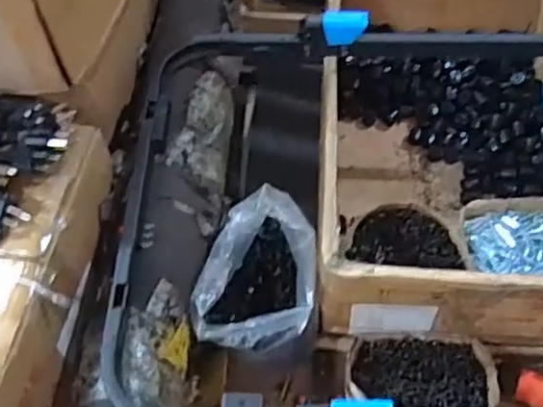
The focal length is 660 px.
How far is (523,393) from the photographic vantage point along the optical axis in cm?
82.0

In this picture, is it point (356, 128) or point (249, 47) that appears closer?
point (249, 47)

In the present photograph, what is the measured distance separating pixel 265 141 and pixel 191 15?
0.832 ft

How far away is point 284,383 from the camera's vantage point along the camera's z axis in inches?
33.85

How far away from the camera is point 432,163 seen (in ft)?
3.262

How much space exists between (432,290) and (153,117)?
1.244 feet

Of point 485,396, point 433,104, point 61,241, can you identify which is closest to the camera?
point 61,241

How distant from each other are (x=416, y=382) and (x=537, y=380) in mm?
155

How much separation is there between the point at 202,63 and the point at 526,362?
0.580 meters

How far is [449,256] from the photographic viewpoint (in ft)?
2.748

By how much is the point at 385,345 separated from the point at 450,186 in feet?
0.912

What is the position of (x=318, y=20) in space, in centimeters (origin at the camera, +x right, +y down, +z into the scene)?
(5.9, -23.1, 81.8)

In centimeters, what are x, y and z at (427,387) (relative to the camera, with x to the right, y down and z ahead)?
(18.8, 22.0, 79.0)

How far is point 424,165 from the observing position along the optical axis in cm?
99.0

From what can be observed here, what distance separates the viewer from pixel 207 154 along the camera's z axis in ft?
2.679

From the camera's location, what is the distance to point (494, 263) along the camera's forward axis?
81.6cm

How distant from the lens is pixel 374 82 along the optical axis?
1026mm

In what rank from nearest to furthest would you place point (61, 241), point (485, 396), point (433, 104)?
point (61, 241), point (485, 396), point (433, 104)

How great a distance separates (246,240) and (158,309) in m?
0.139

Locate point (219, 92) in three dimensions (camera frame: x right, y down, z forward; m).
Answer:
(-0.068, -0.144, 0.850)

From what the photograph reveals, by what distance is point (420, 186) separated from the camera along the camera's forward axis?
973 millimetres

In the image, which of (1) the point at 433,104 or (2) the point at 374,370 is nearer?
(2) the point at 374,370

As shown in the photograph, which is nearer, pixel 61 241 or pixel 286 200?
pixel 61 241
